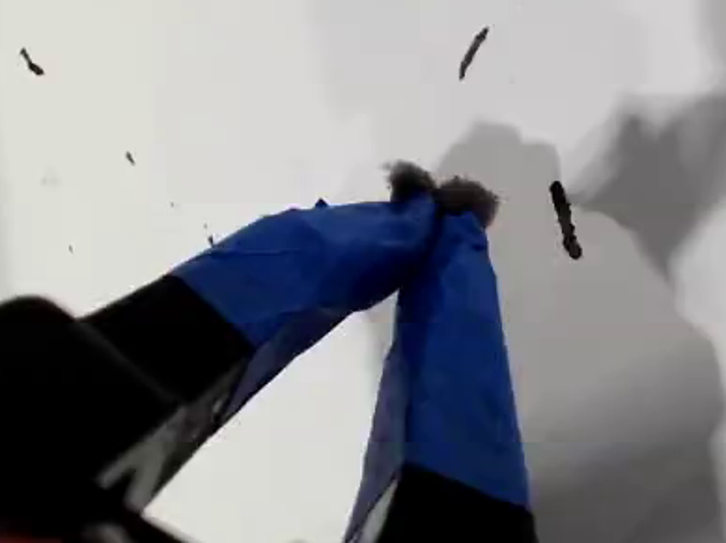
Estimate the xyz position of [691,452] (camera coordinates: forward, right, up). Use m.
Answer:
(0.172, 0.063, -0.035)

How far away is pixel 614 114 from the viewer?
16.8 cm

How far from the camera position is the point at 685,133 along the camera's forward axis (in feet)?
0.533

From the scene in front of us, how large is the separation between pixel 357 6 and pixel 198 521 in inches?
5.24

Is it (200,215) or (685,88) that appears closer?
(685,88)

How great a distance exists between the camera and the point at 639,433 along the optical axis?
175mm

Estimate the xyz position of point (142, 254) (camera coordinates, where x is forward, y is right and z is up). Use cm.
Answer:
(23.1, -5.4, 0.4)

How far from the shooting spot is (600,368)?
0.177 metres

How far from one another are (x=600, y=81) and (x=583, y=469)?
77 mm

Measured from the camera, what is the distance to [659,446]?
0.175 metres

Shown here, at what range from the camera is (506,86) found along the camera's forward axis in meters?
0.178

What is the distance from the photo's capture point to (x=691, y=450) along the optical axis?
0.564 feet

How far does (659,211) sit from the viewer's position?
0.167m

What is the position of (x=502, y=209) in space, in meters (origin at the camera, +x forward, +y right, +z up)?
(0.182, 0.028, 0.012)

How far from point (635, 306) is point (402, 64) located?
0.068 metres

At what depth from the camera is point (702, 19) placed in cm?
15.8
